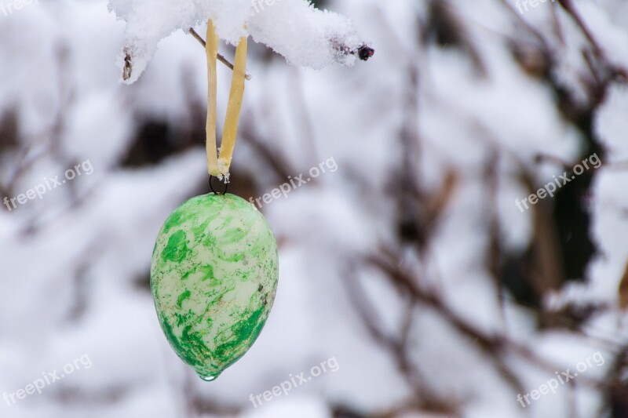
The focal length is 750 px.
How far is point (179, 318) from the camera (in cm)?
25.3
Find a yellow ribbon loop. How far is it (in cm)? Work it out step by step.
Position in the image: (232, 105)
Opposite edges: (210, 20), (221, 179)
Apparent span = √((221 - 210)² + (179 - 20)²) = 159 px
Actual span ≈ 5.0 cm
Depth = focal length × actual span / apparent span = 750 × 5.0 / 159 = 23.6 cm
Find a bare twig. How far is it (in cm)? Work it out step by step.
Position in the image: (219, 55)
Opposite edges: (190, 30), (250, 79)
Apparent span = √((250 - 190)² + (79 - 30)²) = 77 px
Actual span ≈ 2.4 cm
Depth = focal length × actual span / apparent span = 750 × 2.4 / 77 = 23.4 cm
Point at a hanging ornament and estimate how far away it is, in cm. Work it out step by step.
Position in the image: (217, 252)
Opposite edges: (207, 378), (210, 20)
Apparent span = √((210 - 207)² + (378 - 20)²) = 358 px
Actual span ≈ 12.1 cm
Depth = focal length × actual span / apparent span = 750 × 12.1 / 358 = 25.3 cm
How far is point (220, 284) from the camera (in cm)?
24.9
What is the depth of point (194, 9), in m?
0.226
